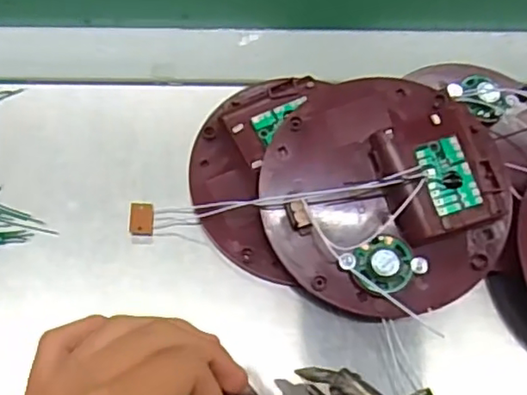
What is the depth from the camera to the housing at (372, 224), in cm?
30.1
